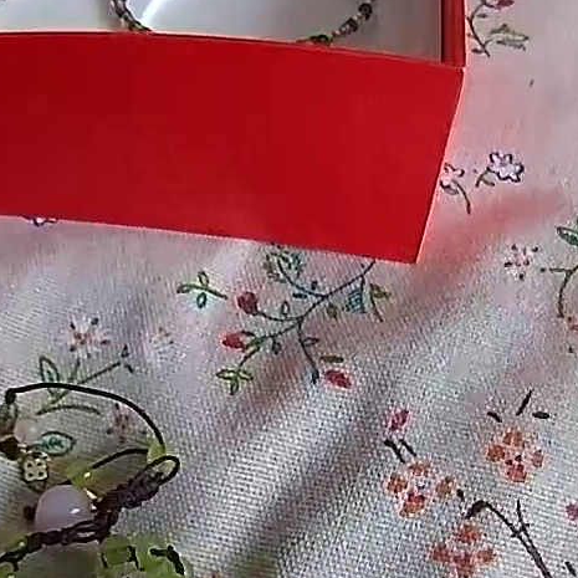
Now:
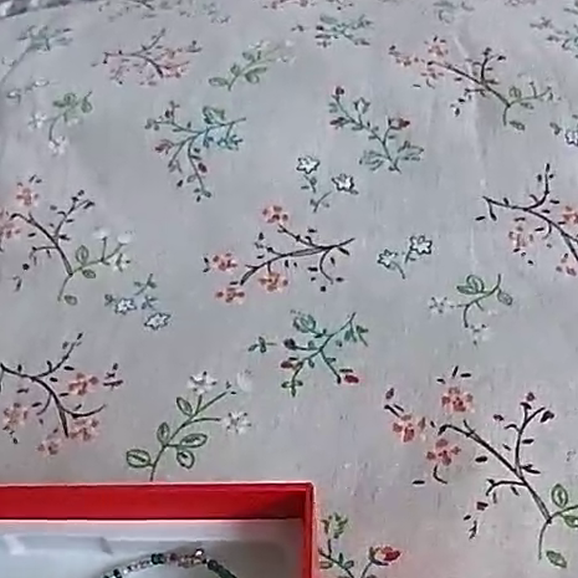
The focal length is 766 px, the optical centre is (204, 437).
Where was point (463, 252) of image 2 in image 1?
out of view
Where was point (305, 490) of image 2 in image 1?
out of view
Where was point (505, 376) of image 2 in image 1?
out of view
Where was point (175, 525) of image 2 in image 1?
out of view
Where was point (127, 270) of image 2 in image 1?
out of view
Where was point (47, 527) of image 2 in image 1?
out of view
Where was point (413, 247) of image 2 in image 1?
out of view
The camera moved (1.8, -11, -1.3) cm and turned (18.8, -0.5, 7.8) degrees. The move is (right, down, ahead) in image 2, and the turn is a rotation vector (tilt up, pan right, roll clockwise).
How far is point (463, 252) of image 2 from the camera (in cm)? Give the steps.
In image 1: out of view, so can't triangulate
Depth by eye: about 29.6 cm
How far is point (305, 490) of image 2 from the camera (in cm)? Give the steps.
In image 1: out of view, so can't triangulate
Depth by eye: about 19.1 cm
